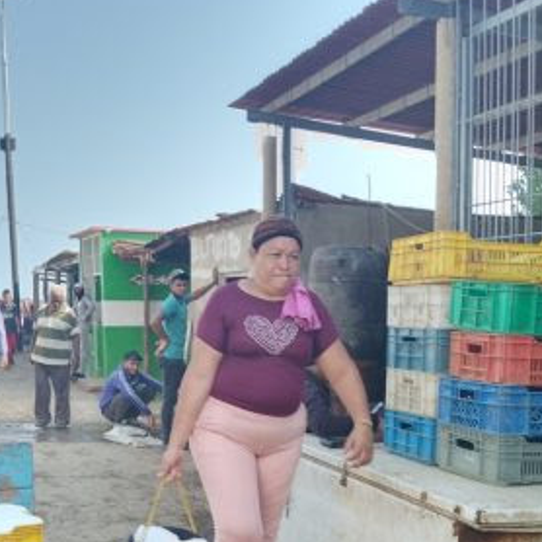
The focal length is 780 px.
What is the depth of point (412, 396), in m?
3.86
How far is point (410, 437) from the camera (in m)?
3.82
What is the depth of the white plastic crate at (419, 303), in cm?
382.6
